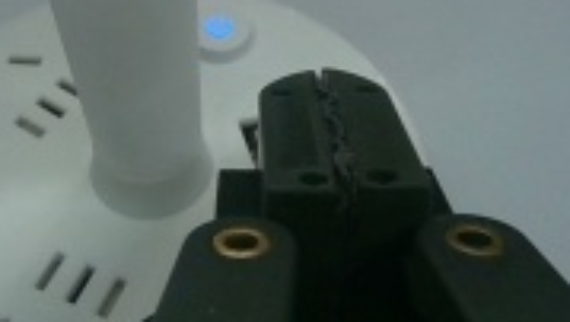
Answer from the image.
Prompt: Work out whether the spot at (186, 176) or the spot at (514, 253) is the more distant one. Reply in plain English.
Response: I'd go with the spot at (186, 176).

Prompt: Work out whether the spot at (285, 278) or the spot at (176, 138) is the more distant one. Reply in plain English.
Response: I'd go with the spot at (176, 138).

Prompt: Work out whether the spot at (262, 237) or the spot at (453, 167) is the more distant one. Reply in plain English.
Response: I'd go with the spot at (453, 167).

